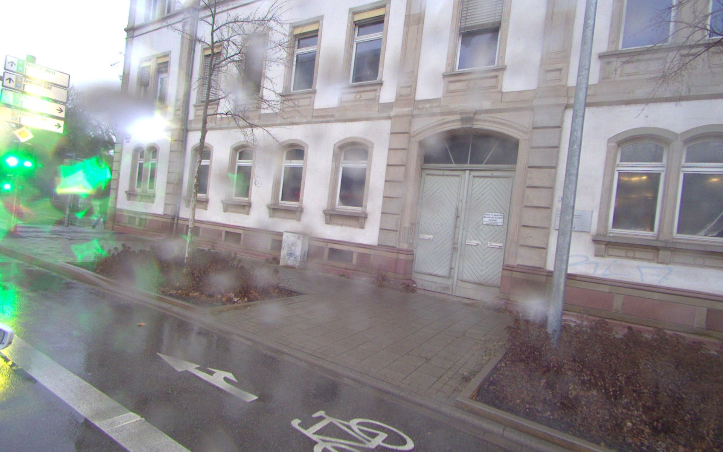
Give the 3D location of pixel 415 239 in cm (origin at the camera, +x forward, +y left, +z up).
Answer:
(1022, -144, -8)

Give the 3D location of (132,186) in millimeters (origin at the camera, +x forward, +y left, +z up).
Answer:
(17114, 10637, 2205)

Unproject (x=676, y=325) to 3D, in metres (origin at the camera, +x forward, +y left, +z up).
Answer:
(6.84, -5.78, -1.59)

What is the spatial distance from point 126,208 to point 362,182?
500 inches

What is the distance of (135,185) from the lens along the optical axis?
17.2m

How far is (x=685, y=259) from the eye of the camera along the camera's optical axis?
689 centimetres

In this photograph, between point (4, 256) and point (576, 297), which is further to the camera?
point (4, 256)

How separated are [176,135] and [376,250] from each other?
10.3 meters

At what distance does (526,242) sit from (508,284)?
3.26 feet

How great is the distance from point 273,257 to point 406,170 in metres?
5.23

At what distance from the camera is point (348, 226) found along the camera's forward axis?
10.9 m

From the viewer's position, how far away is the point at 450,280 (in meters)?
9.67

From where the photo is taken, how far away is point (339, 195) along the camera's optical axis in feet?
37.1

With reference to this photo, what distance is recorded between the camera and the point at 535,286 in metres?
8.08

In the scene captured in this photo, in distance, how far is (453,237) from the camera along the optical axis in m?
9.66

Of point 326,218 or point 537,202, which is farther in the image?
point 326,218

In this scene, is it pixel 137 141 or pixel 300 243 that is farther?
pixel 137 141

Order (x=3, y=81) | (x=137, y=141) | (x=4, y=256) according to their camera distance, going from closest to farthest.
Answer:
(x=4, y=256), (x=3, y=81), (x=137, y=141)

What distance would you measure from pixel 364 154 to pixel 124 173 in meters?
13.0

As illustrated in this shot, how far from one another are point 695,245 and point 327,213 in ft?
27.6

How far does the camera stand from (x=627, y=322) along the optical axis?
23.8ft

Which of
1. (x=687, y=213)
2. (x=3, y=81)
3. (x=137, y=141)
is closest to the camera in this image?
(x=687, y=213)

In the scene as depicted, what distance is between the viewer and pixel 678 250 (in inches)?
273
